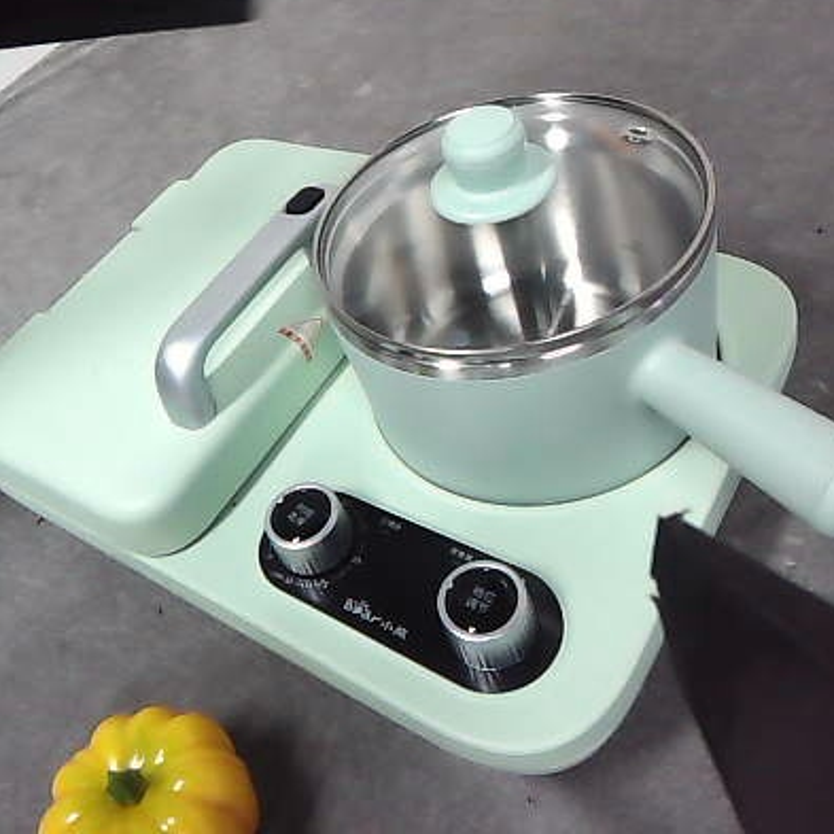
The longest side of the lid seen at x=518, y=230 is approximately 0.153 meters.
